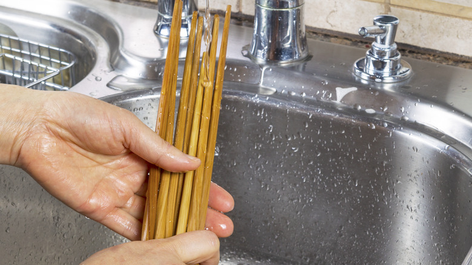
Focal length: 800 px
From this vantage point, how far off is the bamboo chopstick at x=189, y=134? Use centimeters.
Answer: 67.8
